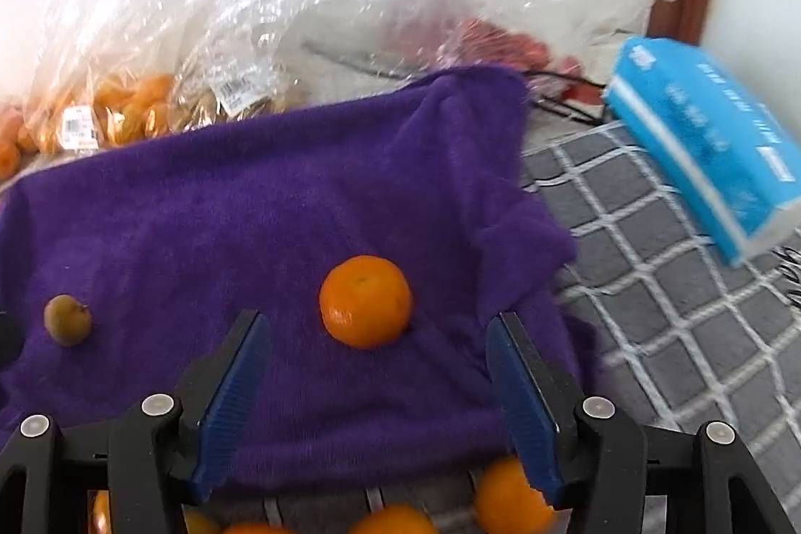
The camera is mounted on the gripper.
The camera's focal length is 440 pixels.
Looking at the picture, what's the actual width of the orange at (363, 299)?
Answer:
About 0.039 metres.
Camera-to-blue tissue pack range?
Answer:
About 0.174 metres.
Work out how far the orange at (363, 299) is from the camera's viewpoint.
Answer:
About 0.179 metres.
